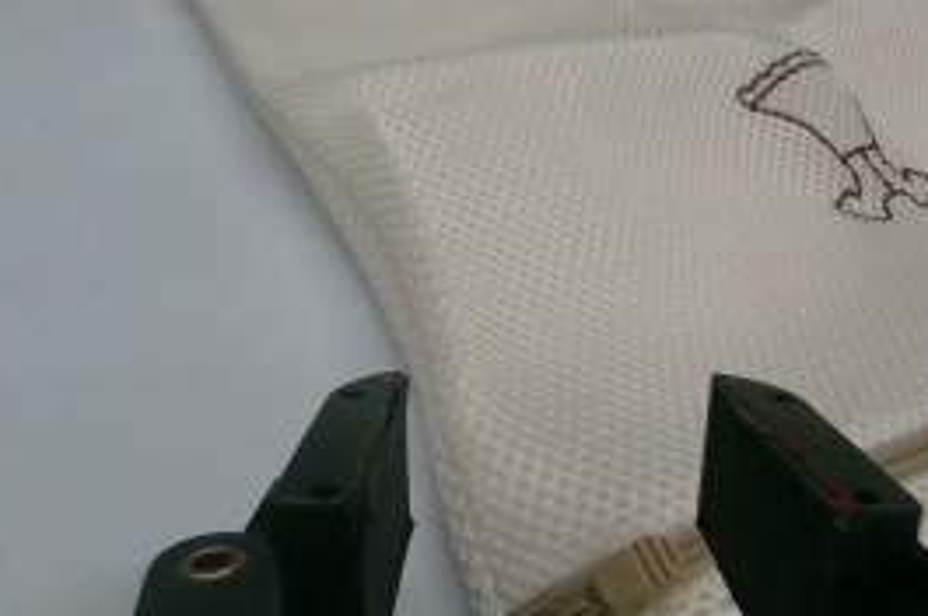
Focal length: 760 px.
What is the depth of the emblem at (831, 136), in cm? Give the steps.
Actual size ≈ 6.8 cm
Edges: (769, 67), (891, 202)
Size in pixels = √((891 − 769)² + (202 − 67)²) = 182 px
Depth = focal length × actual size / size in pixels = 760 × 6.8 / 182 = 28.4 cm
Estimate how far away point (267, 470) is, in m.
0.17
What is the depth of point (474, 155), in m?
0.23
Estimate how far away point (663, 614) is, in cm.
15.0
